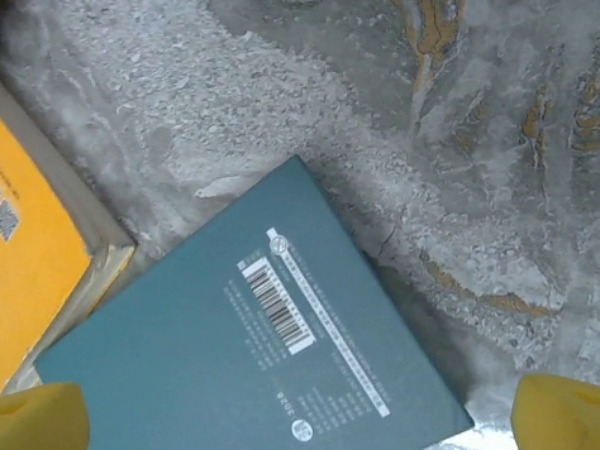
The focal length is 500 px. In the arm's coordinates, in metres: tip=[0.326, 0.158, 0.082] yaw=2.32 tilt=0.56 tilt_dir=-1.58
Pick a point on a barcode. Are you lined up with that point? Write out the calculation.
Barcode: pixel (277, 305)
Where the gripper would land: (375, 325)
Error right in the image ≈ -0.031 m
Error up in the image ≈ 0.004 m
Image right, in the arm's axes = (cos(yaw), sin(yaw)) = (cos(2.32), sin(2.32)) = (-0.681, 0.732)
Image up, in the arm's axes = (-sin(yaw), cos(yaw)) = (-0.732, -0.681)
Move = error right · image right + error up · image up = -0.031 · (-0.681, 0.732) + 0.004 · (-0.732, -0.681) = (0.018, -0.025) m
New position = tip + move = (0.326, 0.158) + (0.018, -0.025) = (0.344, 0.133) m
Length of the move = √(0.018² + (-0.025)²) = 0.031 m
Lined up (within 0.02 m)? 0.031 ≥ 0.02, so no
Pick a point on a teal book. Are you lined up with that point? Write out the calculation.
Teal book: pixel (193, 419)
Where the gripper would land: (375, 325)
Error right in the image ≈ -0.064 m
Error up in the image ≈ -0.041 m
Image right, in the arm's axes = (cos(yaw), sin(yaw)) = (cos(2.32), sin(2.32)) = (-0.681, 0.732)
Image up, in the arm's axes = (-sin(yaw), cos(yaw)) = (-0.732, -0.681)
Move = error right · image right + error up · image up = -0.064 · (-0.681, 0.732) + (-0.041) · (-0.732, -0.681) = (0.074, -0.019) m
New position = tip + move = (0.326, 0.158) + (0.074, -0.019) = (0.400, 0.139) m
Length of the move = √(0.074² + (-0.019)²) = 0.076 m
Lined up (within 0.02 m)? 0.076 ≥ 0.02, so no
